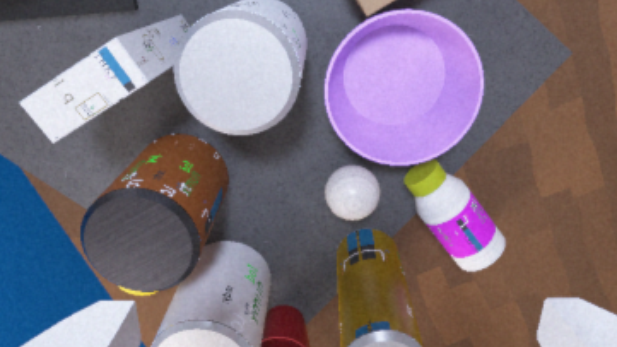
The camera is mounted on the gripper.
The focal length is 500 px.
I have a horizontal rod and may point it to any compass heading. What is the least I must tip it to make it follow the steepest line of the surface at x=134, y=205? ~1 deg
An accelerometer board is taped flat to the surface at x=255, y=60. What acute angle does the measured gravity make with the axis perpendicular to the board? ~0 deg
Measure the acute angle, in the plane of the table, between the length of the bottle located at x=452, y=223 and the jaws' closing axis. ~51 deg
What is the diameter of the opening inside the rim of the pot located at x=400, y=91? ~10.1 centimeters
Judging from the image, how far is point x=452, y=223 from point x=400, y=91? ~10.6 centimeters
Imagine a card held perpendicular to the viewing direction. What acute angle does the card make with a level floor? ~23 deg
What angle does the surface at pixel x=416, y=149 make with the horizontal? ~80 deg
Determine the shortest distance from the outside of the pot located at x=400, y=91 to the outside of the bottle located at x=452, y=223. ~2.0 centimeters
